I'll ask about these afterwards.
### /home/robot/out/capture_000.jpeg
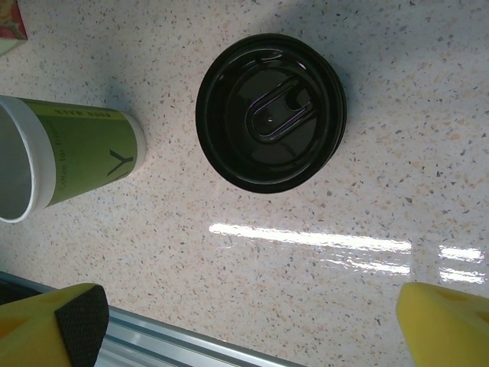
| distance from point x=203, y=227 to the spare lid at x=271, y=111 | 130 mm |
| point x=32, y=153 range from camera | 176 mm |
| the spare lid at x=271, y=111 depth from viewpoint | 186 mm |
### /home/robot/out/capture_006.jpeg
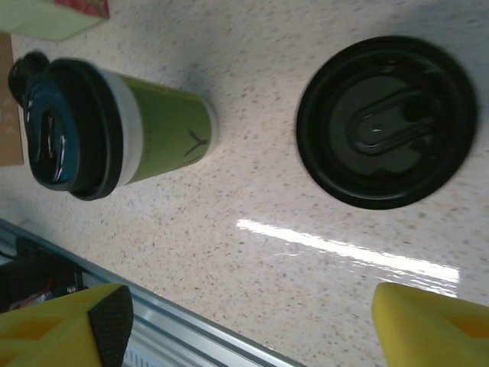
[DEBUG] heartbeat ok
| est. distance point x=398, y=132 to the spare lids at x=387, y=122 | 8 mm |
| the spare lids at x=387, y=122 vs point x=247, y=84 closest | the spare lids at x=387, y=122 |
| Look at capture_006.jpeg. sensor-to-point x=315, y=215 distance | 233 mm |
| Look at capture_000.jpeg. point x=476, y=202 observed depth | 174 mm |
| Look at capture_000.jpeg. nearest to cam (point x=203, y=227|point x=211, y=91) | point x=211, y=91 |
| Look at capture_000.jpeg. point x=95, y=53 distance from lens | 281 mm |
